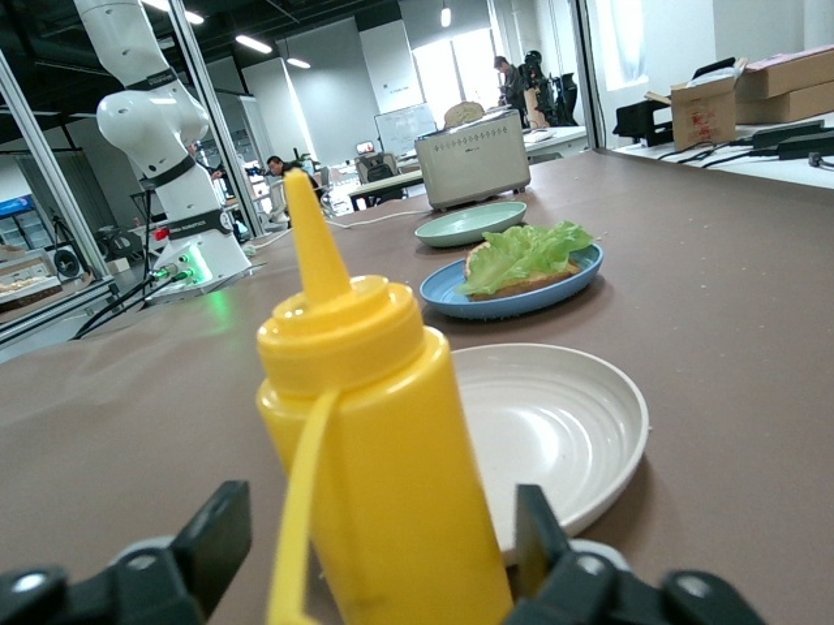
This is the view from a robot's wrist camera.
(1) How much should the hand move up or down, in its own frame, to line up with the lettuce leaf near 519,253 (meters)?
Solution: up by 0.08 m
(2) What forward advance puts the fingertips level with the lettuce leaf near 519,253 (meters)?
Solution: 0.39 m
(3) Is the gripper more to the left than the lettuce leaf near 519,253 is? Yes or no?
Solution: yes
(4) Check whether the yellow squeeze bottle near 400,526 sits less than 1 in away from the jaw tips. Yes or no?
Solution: no
